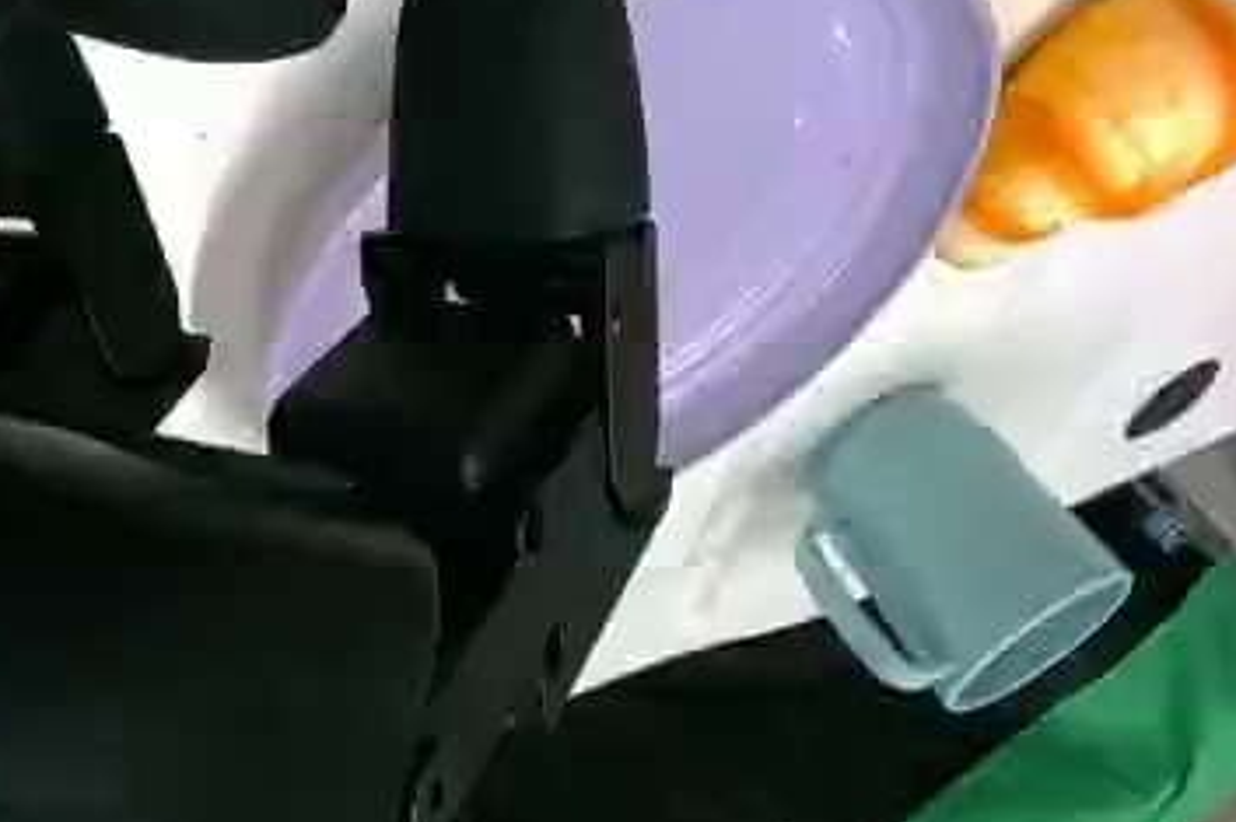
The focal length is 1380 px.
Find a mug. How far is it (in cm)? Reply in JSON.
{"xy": [992, 582], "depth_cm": 44.4}
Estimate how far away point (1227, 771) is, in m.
1.027
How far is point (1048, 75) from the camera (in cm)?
36.2
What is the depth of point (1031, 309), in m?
0.502
